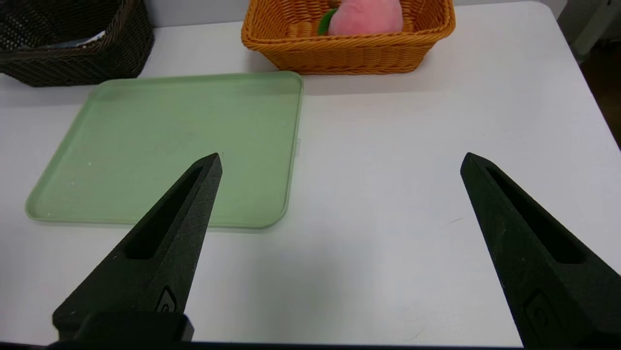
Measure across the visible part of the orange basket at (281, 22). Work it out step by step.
True span ~ 27.4 cm
Edges: (242, 37), (445, 37)
Apparent span = 445 - 242 = 203 px
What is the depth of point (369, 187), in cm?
39.7
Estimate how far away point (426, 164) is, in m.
0.404
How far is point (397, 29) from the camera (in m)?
0.449
